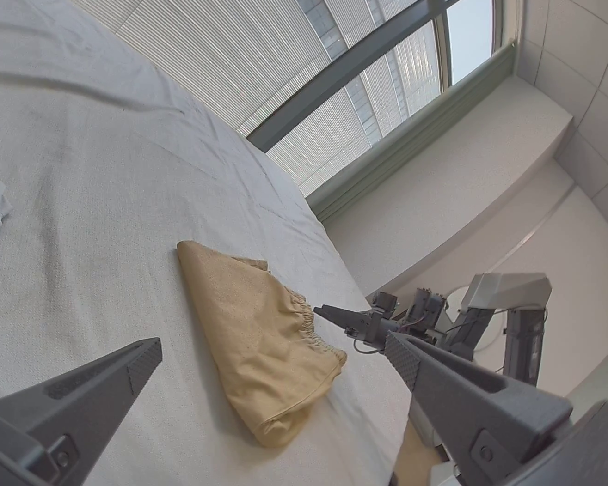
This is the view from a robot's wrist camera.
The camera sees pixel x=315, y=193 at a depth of 196.3 centimeters.
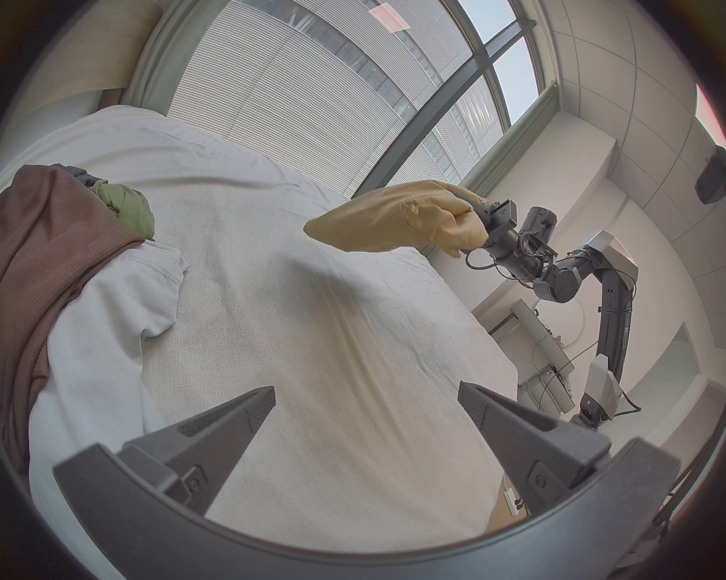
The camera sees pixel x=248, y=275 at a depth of 25.4 centimeters.
